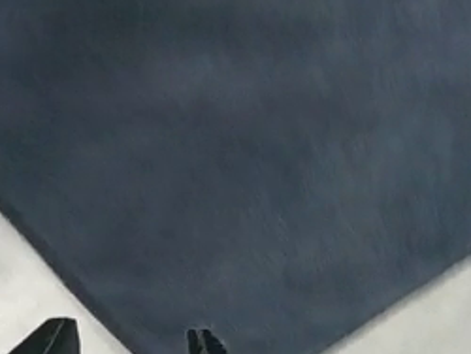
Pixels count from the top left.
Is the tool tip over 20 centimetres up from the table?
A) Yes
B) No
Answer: B
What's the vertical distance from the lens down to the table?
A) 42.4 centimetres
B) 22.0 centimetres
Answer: B
